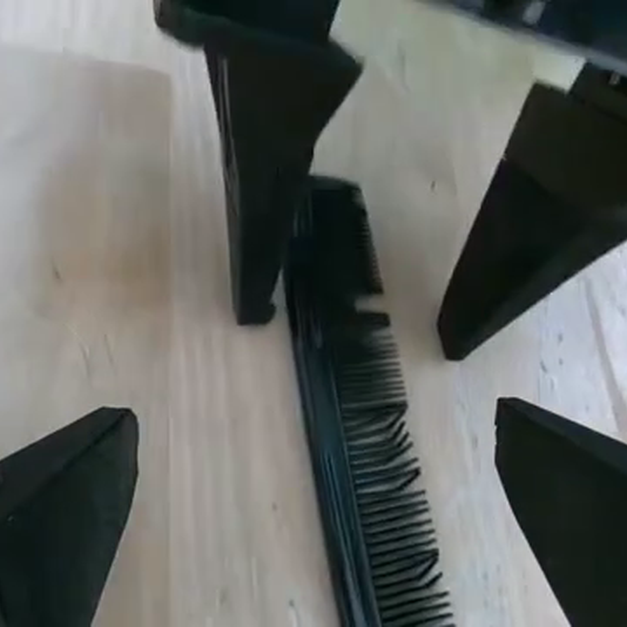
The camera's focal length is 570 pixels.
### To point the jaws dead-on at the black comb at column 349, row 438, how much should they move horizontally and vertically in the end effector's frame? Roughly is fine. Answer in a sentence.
It needs 1cm right and 2cm down.

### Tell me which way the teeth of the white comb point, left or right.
Right, but the comb is black.

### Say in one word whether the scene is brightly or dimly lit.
Brightly

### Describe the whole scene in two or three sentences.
A comb with bent and missing teeth lies on a pale, wood-grained surface. Dark, angular gripper parts reach in from the edges of the view, and one of them overlaps the upper part of the comb.

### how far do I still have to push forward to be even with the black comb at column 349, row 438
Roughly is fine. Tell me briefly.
Still 3cm.

